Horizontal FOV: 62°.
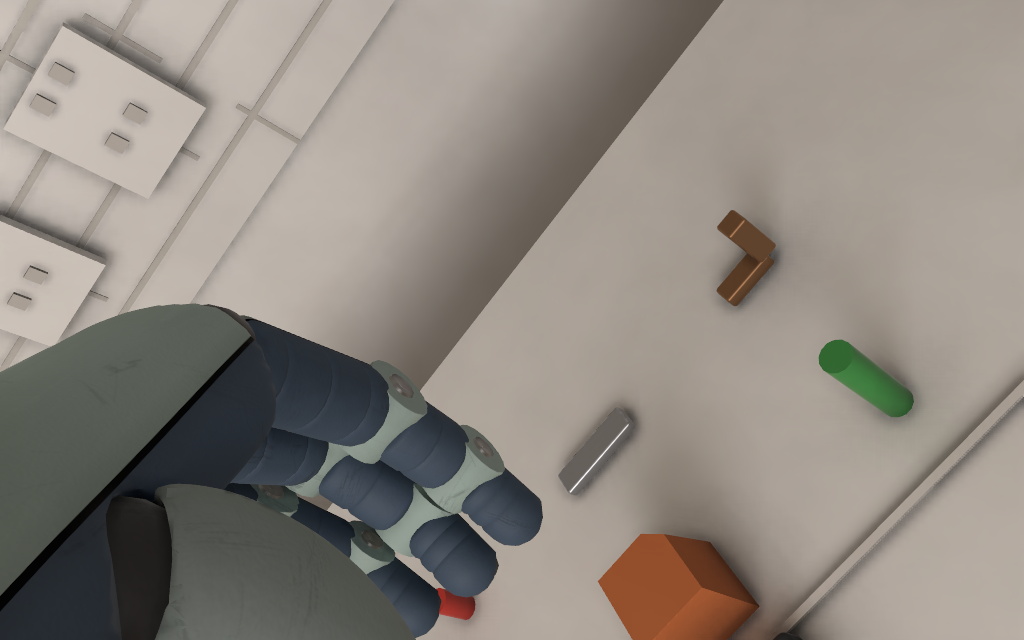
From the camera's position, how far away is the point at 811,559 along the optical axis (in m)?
0.410

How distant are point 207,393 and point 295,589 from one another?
2.9 centimetres

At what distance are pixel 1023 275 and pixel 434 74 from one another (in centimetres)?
83.2

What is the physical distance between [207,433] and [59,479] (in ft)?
0.075

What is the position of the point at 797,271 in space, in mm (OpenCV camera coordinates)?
(160, -27, 480)

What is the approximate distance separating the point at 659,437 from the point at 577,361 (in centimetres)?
9.6

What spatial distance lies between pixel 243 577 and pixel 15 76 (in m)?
1.011

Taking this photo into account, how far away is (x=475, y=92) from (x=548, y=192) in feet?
0.652

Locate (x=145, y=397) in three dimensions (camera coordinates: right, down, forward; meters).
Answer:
(-0.038, 0.008, 0.089)

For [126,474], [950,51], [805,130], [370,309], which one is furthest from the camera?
[370,309]

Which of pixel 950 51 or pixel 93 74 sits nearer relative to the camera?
pixel 950 51

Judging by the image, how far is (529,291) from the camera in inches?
25.48

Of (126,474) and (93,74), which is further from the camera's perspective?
(93,74)

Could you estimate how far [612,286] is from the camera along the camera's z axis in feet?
1.915

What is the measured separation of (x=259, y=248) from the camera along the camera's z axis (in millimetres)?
1130

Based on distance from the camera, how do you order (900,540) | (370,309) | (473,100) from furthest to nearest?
(370,309)
(473,100)
(900,540)

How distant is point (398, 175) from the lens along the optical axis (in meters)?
1.150

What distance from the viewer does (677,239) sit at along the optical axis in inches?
21.91

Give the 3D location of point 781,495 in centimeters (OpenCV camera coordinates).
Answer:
(13.7, 8.9, 43.4)

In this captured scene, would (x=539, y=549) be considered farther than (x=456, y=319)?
No

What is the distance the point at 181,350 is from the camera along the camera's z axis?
0.100 m

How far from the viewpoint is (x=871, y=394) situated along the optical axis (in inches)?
15.21

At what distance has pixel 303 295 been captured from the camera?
3.911 ft
